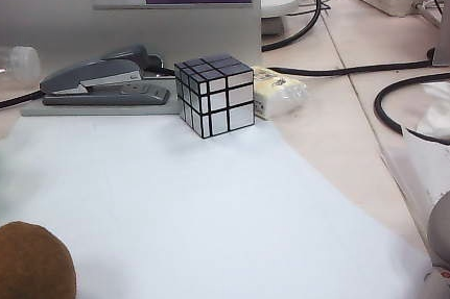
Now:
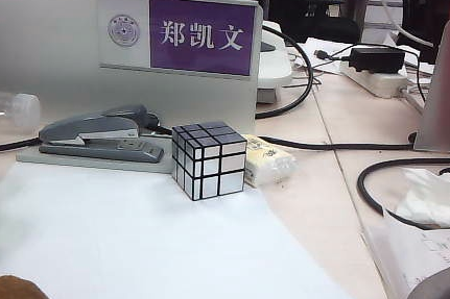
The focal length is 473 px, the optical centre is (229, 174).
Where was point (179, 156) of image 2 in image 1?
[184, 95]
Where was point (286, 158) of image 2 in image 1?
[297, 86]
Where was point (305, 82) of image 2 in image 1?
[313, 8]
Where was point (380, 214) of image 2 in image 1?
[399, 133]
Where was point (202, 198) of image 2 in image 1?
[212, 135]
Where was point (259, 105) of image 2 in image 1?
[265, 37]
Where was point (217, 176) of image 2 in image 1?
[226, 111]
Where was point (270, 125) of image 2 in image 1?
[279, 56]
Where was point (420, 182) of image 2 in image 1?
[441, 97]
